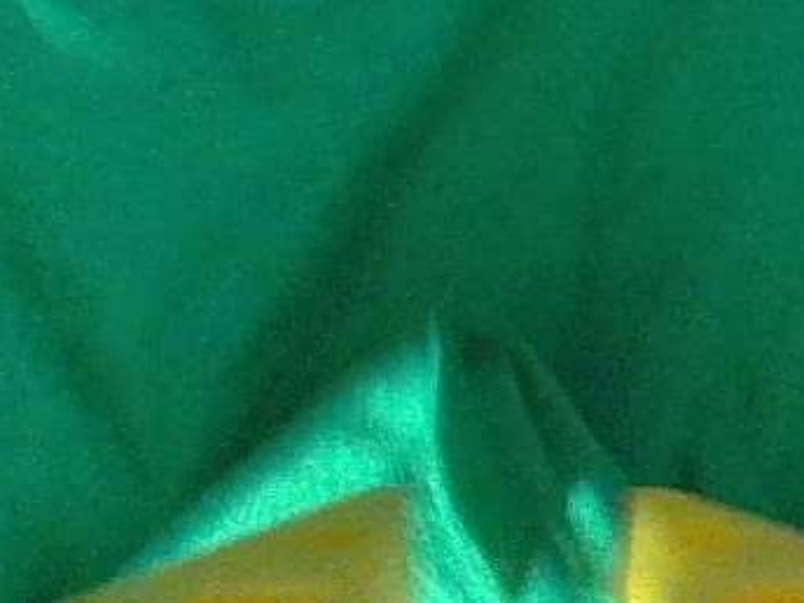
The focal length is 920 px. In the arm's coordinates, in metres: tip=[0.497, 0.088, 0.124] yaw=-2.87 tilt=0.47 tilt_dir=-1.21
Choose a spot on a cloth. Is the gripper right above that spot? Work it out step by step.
Cloth: at (501, 513)
Going straight down, the gripper lands at: (536, 361)
Offset right in the picture ≈ -0.008 m
Offset up in the picture ≈ -0.028 m
Picture right, in the arm's axes = (cos(yaw), sin(yaw)) = (cos(-2.87), sin(-2.87)) = (-0.963, -0.268)
Picture up, in the arm's axes = (-sin(yaw), cos(yaw)) = (0.268, -0.963)
Move = offset right × picture right + offset up × picture up = -0.008 × (-0.963, -0.268) + (-0.028) × (0.268, -0.963) = (0.000, 0.029) m
New position = tip + move = (0.497, 0.088) + (0.000, 0.029) = (0.497, 0.117) m
Distance to move = √(0.000² + 0.029²) = 0.029 m
Lined up (within 0.02 m)? 0.029 ≥ 0.02, so no
